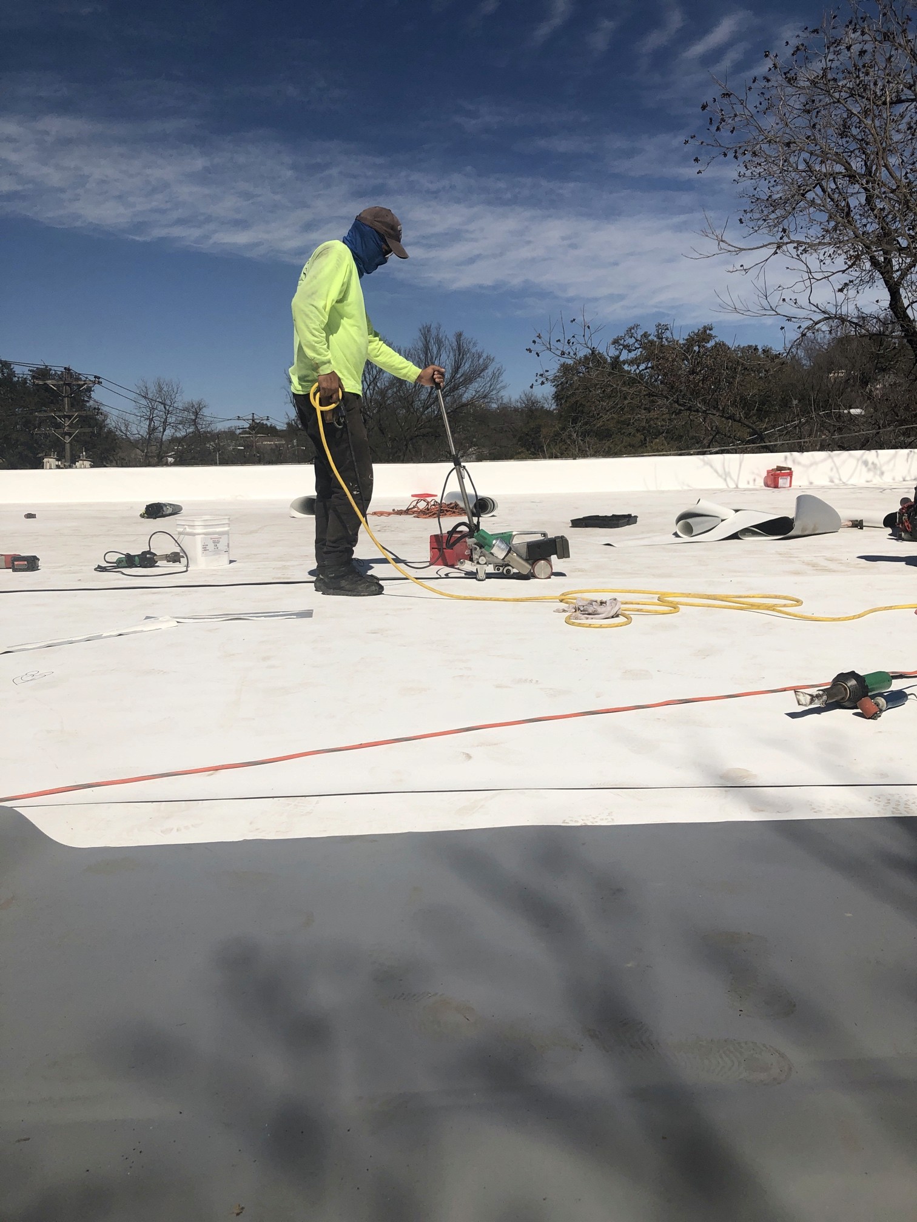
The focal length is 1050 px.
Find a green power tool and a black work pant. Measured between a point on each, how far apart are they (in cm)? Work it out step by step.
Green power tool: at (489, 543), depth ~ 495.6 cm
Black work pant: at (351, 473), depth ~ 458.3 cm
Gap across the image ~ 67.3 cm
Depth gap = 495.6 - 458.3 = 37.3 cm
Distance = sqrt(gap across the image**2 + depth gap**2) = sqrt(67.3**2 + 37.3**2) = 76.9 cm
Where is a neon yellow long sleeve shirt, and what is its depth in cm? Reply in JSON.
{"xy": [336, 325], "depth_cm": 446.0}
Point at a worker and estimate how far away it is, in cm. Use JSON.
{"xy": [341, 388], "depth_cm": 441.8}
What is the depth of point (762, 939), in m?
2.084
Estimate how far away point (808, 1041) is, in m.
1.910
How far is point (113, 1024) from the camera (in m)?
1.957
